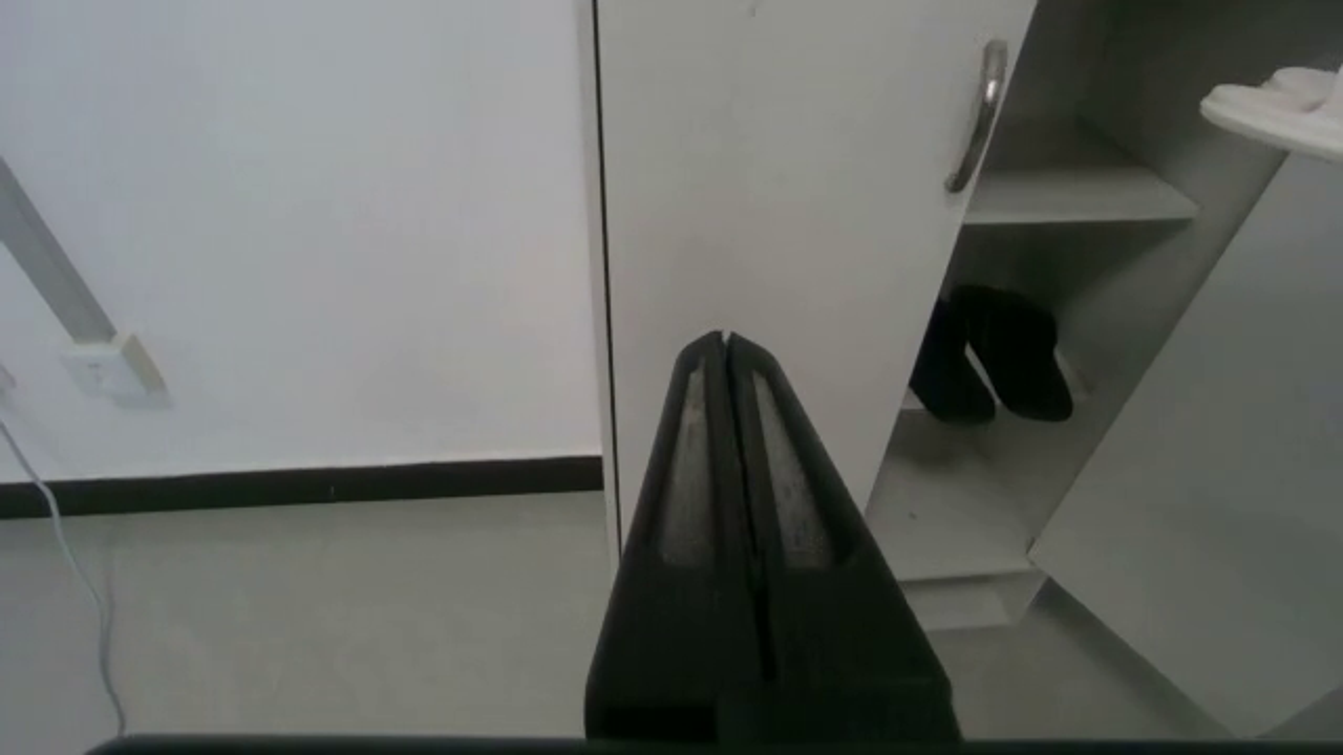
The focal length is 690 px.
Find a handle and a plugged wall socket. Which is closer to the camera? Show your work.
Handle: pixel (995, 51), depth ≈ 40.3 cm
Plugged wall socket: pixel (114, 370), depth ≈ 82.6 cm
Comparison: 40.3 < 82.6
Closer: handle
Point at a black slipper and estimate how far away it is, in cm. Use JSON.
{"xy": [1010, 326], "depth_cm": 78.6}
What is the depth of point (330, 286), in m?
0.804
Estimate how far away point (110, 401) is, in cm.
88.4
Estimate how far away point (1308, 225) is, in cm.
50.8
